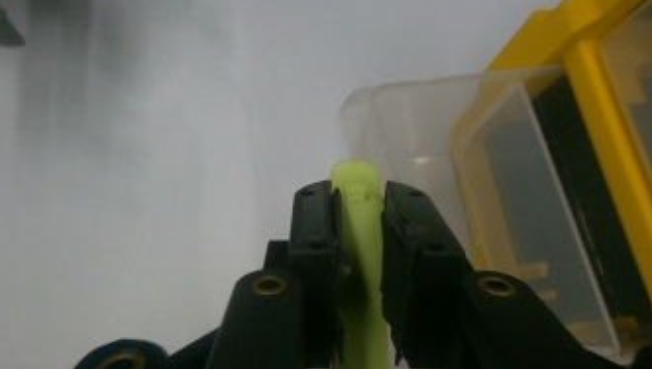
Which of the two, point (597, 22) or the light green stick at (358, 285), is further from the camera?
Point (597, 22)
Which of the two, point (370, 277) or point (10, 161), is further from the camera?
Point (10, 161)
Which of the two, point (336, 179) or point (501, 110), is further from the camera?
Point (501, 110)
Which of the two, point (134, 189) or point (309, 228), is further from the camera?
Point (134, 189)
Distance of point (370, 277) relative to point (309, 228) (centimeters)? Spell it out.
Two centimetres
